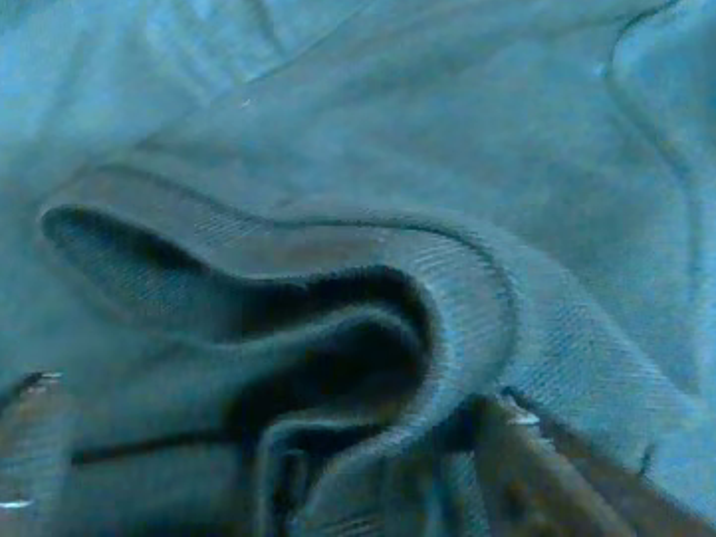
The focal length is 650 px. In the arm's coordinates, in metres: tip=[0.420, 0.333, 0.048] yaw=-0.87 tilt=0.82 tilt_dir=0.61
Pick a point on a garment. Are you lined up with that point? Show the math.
Garment: at (294, 189)
Going straight down, the gripper lands at: (254, 412)
Error right in the picture ≈ 0.009 m
Error up in the picture ≈ 0.048 m
Picture right, in the arm's axes = (cos(yaw), sin(yaw)) = (cos(-0.87), sin(-0.87)) = (0.645, -0.764)
Picture up, in the arm's axes = (-sin(yaw), cos(yaw)) = (0.764, 0.645)
Move = error right × picture right + error up × picture up = 0.009 × (0.645, -0.764) + 0.048 × (0.764, 0.645) = (0.042, 0.024) m
Target = tip + move = (0.420, 0.333) + (0.042, 0.024) = (0.462, 0.357) m
Distance to move = √(0.042² + 0.024²) = 0.048 m
Lined up (within 0.02 m)? 0.048 ≥ 0.02, so no
